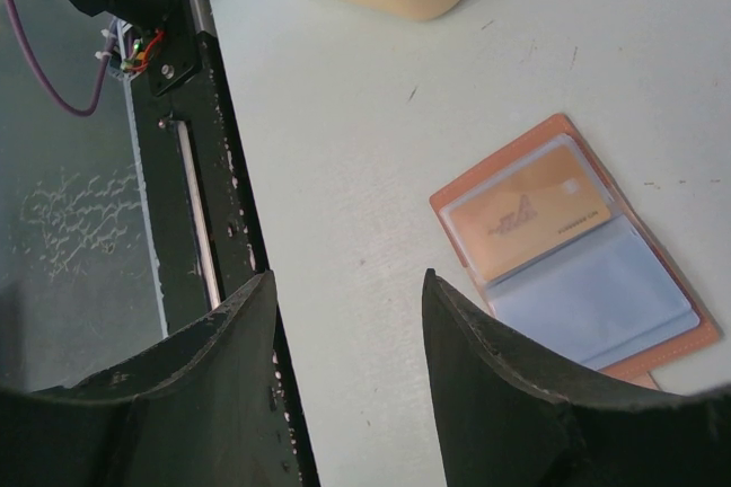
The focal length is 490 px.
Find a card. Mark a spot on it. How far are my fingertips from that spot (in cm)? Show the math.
Where the fingertips would meet: at (347, 285), depth ~ 14.9 cm
Card: at (536, 206), depth ~ 30.5 cm
Forward = object depth - fingertip depth = 30.5 - 14.9 = 15.6 cm
Right of the fingertips ~ 11.7 cm
Down from the fingertips ~ -3.2 cm
Total distance = sqrt(forward**2 + right**2 + down**2) = sqrt(15.6**2 + 11.7**2 + (-3.2)**2) = 19.8 cm
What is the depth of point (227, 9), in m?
0.490
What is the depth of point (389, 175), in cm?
37.2
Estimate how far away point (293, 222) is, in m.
0.413
